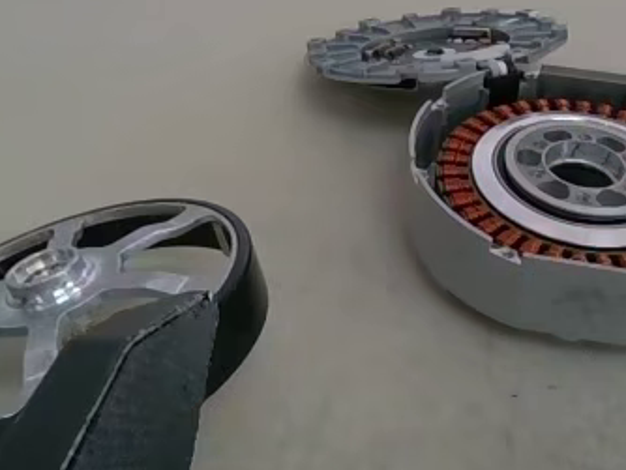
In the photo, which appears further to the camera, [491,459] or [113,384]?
[491,459]

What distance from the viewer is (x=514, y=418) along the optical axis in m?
0.156

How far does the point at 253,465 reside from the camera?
0.488ft

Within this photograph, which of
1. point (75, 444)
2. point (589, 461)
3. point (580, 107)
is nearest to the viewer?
point (75, 444)

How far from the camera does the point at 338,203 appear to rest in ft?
0.691

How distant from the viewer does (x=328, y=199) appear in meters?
0.211

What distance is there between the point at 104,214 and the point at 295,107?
0.281 ft

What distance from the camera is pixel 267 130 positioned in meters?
0.236

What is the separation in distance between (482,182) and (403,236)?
0.026 m

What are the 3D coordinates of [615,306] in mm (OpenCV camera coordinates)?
(69, 16, 163)

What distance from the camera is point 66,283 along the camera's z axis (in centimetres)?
15.1

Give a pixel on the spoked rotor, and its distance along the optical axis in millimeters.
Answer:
[51, 319], 146 millimeters

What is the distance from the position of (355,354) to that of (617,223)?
0.073 meters

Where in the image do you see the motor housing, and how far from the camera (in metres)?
(591,214), 0.178 metres

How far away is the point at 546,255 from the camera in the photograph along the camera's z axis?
0.170 m

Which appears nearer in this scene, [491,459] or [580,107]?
[491,459]

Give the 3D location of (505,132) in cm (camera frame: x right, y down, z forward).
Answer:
(5.5, -2.9, 20.7)

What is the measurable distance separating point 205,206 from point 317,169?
57 mm

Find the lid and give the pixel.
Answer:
[437, 45]

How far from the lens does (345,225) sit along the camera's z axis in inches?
8.00
